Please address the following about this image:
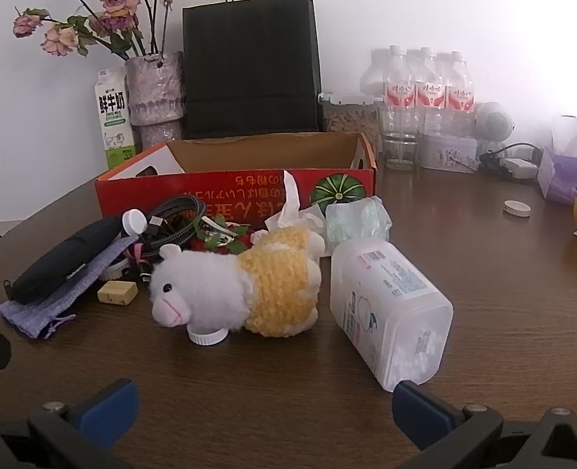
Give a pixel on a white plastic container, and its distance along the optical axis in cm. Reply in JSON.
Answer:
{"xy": [385, 311], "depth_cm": 20.0}

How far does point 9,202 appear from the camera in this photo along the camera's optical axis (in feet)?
3.433

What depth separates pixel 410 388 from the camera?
0.113 m

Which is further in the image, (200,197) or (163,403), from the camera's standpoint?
(200,197)

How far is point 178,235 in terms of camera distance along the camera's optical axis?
0.354m

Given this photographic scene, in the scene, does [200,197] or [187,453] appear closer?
[187,453]

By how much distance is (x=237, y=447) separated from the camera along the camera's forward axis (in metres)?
0.185

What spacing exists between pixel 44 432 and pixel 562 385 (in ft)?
0.937

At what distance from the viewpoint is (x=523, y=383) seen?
0.212 metres

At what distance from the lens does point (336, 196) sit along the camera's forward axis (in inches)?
15.93

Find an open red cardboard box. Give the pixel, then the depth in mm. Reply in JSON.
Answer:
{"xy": [233, 191], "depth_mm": 415}

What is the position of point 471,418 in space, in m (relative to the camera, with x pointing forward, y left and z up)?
(0.078, -0.044, -0.042)

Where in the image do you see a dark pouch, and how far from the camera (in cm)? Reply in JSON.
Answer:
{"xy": [66, 262], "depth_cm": 31.4}

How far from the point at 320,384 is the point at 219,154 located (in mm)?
482

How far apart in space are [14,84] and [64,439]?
1206 millimetres

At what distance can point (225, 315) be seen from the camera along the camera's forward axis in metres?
0.249

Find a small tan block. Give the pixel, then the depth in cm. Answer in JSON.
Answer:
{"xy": [116, 291], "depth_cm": 31.3}

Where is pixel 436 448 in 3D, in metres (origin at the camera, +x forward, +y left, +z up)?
(0.066, -0.031, -0.042)

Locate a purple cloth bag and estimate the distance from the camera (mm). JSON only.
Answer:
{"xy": [55, 302], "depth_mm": 299}

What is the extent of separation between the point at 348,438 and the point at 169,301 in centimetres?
14.1

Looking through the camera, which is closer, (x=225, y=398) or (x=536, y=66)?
(x=225, y=398)

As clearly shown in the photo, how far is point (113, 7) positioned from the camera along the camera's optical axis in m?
0.567

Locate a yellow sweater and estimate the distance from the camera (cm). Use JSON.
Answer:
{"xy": [280, 288], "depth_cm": 24.4}
